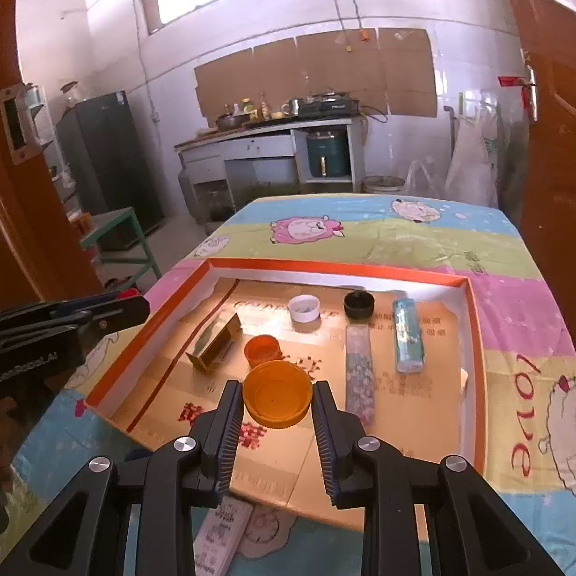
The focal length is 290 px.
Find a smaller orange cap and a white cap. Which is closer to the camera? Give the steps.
Smaller orange cap: pixel (263, 349), depth ≈ 24.3 cm
White cap: pixel (304, 307), depth ≈ 27.9 cm
Compare the depths: 24.3 < 27.9
Closer to the camera: smaller orange cap
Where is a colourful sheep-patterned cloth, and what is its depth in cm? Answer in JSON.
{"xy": [519, 321], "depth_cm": 22.0}
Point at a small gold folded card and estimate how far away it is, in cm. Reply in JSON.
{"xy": [217, 347], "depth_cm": 25.8}
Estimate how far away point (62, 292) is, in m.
0.269
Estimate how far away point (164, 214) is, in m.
2.754
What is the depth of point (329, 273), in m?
0.298
